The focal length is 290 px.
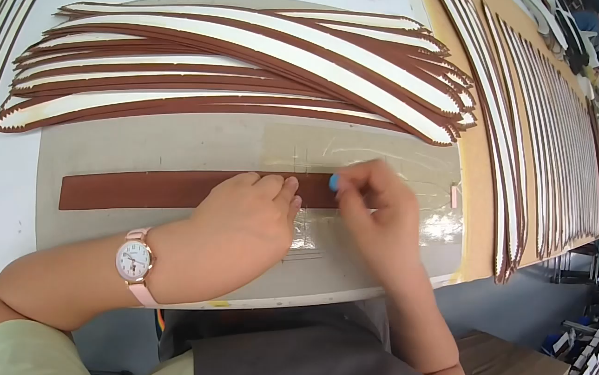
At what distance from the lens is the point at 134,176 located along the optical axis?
25.1cm

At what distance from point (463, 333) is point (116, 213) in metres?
1.774

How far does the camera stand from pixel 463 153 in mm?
378

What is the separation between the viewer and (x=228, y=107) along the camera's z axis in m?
0.285

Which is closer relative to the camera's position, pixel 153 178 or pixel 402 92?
pixel 153 178

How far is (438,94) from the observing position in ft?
1.062

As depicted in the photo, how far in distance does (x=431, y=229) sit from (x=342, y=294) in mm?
151

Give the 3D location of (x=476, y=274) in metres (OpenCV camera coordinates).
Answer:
(0.281, 0.124, 0.370)

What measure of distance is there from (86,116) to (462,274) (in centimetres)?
52.4

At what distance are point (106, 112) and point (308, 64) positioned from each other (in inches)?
8.55

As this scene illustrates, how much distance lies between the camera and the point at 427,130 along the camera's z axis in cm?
34.3

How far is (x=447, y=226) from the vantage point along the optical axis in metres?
0.354

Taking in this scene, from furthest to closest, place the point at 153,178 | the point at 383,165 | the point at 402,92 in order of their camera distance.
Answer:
the point at 402,92 → the point at 153,178 → the point at 383,165

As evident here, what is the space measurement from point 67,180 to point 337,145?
29.6cm

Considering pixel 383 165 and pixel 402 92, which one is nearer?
pixel 383 165

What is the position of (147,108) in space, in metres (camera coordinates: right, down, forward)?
(-0.154, -0.086, 0.259)

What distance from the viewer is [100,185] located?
23.7 cm

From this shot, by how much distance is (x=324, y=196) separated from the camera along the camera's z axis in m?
0.306

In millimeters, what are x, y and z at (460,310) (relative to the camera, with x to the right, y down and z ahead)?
(899, 621, 1267)

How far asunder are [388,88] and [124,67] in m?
0.284

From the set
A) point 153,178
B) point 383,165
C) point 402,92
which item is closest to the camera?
point 383,165

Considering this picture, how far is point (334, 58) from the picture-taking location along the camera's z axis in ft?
0.932
